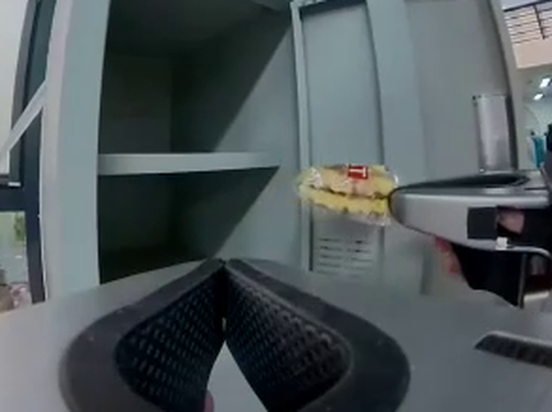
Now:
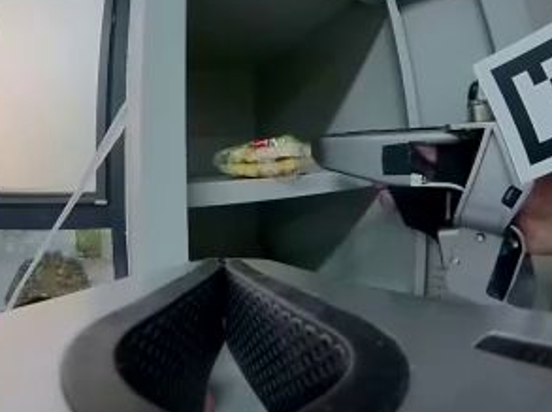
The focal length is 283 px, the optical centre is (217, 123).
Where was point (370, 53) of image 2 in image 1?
[273, 55]
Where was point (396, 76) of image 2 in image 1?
[292, 77]
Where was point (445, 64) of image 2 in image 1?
[335, 71]
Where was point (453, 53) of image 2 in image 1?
[342, 62]
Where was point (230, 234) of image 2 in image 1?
[140, 221]
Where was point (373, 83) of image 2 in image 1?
[274, 82]
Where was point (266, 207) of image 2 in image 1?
[177, 192]
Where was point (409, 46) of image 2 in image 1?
[306, 52]
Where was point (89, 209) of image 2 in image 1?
[1, 191]
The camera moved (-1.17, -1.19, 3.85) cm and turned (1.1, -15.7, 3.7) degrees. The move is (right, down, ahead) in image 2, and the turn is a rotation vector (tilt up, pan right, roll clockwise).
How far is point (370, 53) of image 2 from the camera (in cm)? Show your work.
In image 1: (273, 55)
Lens distortion: too large to triangulate
Depth ~ 34.3 cm
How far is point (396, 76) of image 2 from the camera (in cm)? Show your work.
In image 1: (292, 77)
Lens distortion: too large to triangulate
Depth ~ 30.3 cm
